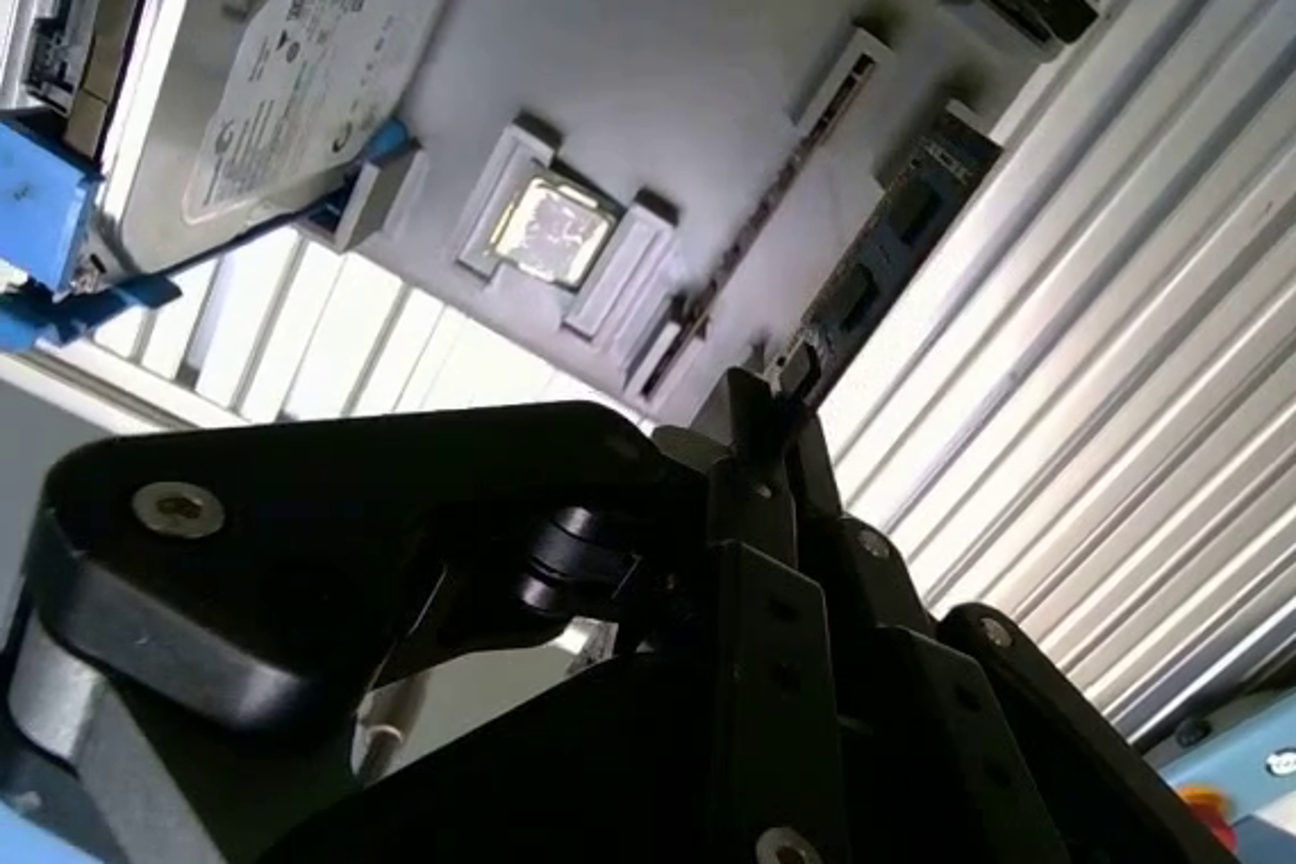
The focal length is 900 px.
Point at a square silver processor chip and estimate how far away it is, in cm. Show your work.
Position in the image: (553, 230)
Endpoints: (511, 204), (597, 256)
Size in pixels = √((597 - 511)² + (256 - 204)²) = 100 px
Actual size ≈ 3.3 cm
Depth = focal length · actual size / size in pixels = 900 · 3.3 / 100 = 29.7 cm
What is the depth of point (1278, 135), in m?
0.305
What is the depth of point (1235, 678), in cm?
42.2
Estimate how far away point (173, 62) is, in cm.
16.4
